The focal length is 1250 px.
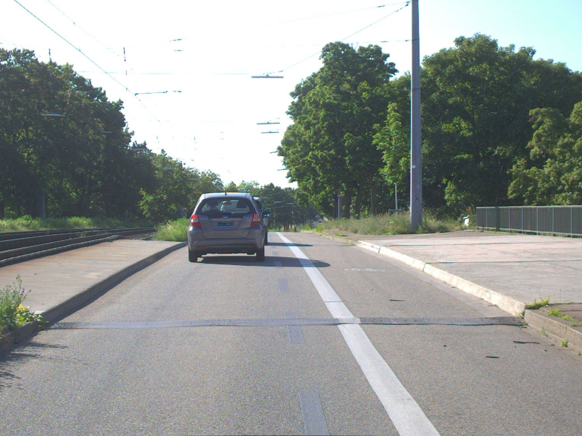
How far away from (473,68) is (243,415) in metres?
55.7

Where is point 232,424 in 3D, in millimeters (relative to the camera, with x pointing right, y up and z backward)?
(-386, -1341, -8155)

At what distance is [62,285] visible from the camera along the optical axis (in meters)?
18.1

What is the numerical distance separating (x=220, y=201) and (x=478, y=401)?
1883 centimetres

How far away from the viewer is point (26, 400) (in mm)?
9054

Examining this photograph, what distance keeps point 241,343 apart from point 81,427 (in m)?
4.50

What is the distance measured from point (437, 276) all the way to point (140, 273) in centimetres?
538

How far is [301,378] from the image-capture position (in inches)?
404

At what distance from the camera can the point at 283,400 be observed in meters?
9.21

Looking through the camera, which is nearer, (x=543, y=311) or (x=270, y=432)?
(x=270, y=432)

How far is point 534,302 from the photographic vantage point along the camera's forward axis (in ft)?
50.0

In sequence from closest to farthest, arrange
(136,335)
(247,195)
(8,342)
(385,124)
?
1. (8,342)
2. (136,335)
3. (247,195)
4. (385,124)

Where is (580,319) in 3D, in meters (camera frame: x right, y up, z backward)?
(3.09, -1.08, -13.34)

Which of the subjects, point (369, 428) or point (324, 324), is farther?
point (324, 324)

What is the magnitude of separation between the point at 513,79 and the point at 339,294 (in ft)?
154

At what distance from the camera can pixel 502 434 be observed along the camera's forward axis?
801 cm

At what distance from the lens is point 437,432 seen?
7.99m

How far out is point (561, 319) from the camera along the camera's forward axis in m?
13.7

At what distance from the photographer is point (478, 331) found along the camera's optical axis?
1385 centimetres

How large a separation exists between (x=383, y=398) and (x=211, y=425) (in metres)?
1.64

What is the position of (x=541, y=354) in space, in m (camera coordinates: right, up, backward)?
(2.41, -1.30, -12.00)

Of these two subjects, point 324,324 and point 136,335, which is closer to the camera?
point 136,335

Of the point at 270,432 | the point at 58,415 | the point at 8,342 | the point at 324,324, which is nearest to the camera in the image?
the point at 270,432
